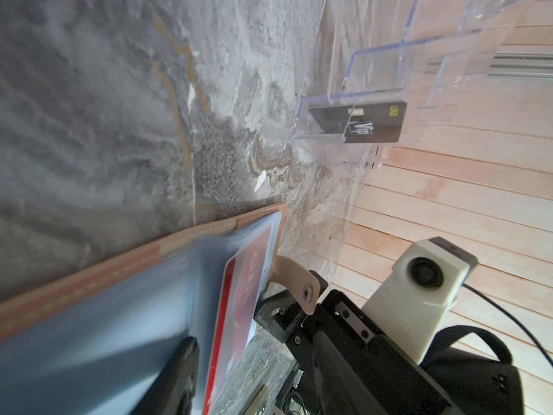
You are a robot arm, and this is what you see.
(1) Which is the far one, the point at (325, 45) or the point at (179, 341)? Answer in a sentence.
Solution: The point at (325, 45) is the more distant one.
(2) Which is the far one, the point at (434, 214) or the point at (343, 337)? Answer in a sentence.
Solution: The point at (434, 214) is the more distant one.
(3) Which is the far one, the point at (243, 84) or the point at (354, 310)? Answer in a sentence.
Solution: The point at (354, 310) is the more distant one.
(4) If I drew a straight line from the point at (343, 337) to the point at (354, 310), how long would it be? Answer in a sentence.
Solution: It comes to 20 millimetres.
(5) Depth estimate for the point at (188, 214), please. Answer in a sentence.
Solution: It's 84 millimetres away.
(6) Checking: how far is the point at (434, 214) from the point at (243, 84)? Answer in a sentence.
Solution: That's roughly 738 millimetres.
